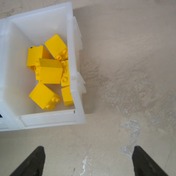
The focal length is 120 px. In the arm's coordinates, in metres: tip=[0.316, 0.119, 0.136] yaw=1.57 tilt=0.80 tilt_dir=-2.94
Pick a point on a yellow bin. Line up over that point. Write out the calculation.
Yellow bin: pixel (38, 118)
Spot straight below the gripper: (101, 139)
Gap right in the picture ≈ -0.094 m
Gap up in the picture ≈ 0.033 m
Picture right, in the arm's axes = (cos(yaw), sin(yaw)) = (cos(1.57), sin(1.57)) = (0.001, 1.000)
Picture up, in the arm's axes = (-sin(yaw), cos(yaw)) = (-1.000, 0.001)
Move = gap right × picture right + gap up × picture up = -0.094 × (0.001, 1.000) + 0.033 × (-1.000, 0.001) = (-0.033, -0.094) m
Target = tip + move = (0.316, 0.119) + (-0.033, -0.094) = (0.283, 0.025) m
Length of the move = √((-0.033)² + (-0.094)²) = 0.100 m
Already lined up (within 0.02 m)? 0.100 ≥ 0.02, so no
